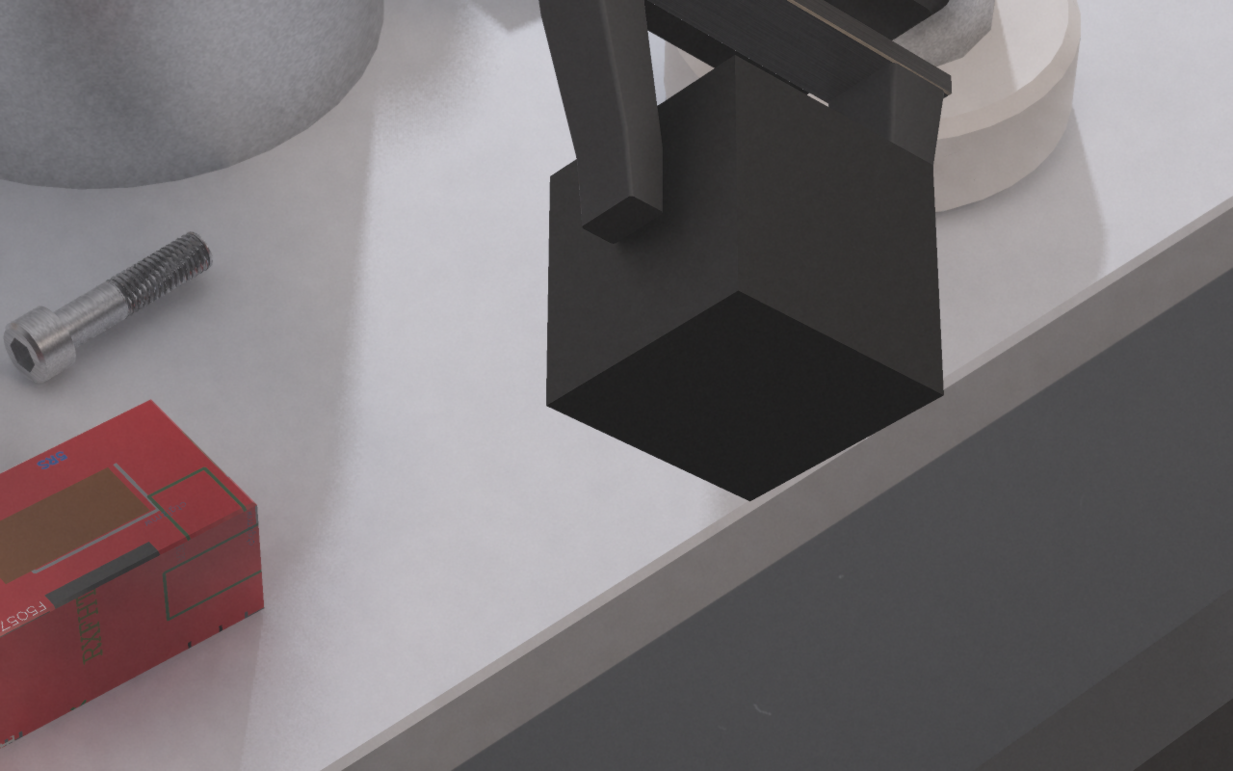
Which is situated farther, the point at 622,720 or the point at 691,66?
the point at 622,720

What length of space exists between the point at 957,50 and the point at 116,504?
29.1cm

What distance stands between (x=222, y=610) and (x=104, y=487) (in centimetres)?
4.4

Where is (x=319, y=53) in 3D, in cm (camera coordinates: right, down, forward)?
(-8.6, -9.6, 112.2)

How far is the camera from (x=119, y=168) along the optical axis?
1110mm

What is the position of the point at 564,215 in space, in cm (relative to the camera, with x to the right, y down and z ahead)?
(-1.1, -3.6, 81.3)

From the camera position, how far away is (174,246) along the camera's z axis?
42.28 inches

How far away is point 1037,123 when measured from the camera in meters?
1.108

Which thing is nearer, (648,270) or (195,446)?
(648,270)

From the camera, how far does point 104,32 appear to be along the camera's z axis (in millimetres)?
1074

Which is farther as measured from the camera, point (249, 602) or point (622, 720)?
point (622, 720)

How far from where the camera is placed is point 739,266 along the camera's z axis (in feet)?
2.491

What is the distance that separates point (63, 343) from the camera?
3.432ft

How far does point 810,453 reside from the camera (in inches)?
31.80

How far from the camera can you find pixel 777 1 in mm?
840

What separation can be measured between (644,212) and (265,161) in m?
0.358

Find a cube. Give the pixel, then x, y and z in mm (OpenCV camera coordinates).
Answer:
(751, 289), at (26, -19, 759)

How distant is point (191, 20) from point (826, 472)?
218mm
